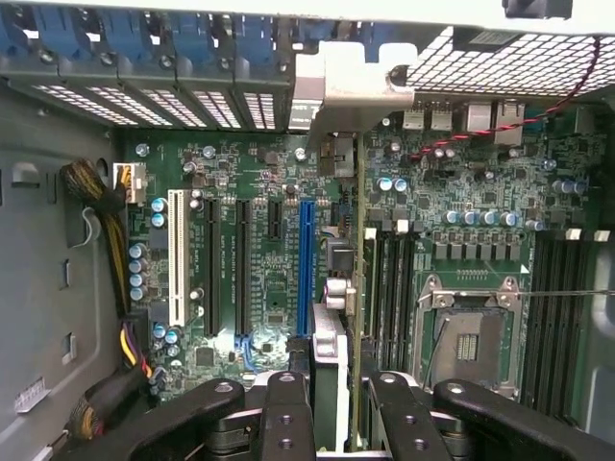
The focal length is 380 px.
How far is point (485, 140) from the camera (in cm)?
23.2
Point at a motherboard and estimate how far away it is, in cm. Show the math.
Position in the image: (244, 218)
Edges: (131, 259), (533, 253)
Size in pixels = sqrt((533 - 131)**2 + (259 - 253)**2) = 402 px
Actual size ~ 27.3 cm
Distance from the camera = focal length * actual size / size in pixels = 380 * 27.3 / 402 = 25.8 cm
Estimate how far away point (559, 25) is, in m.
0.10
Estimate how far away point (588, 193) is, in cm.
26.2
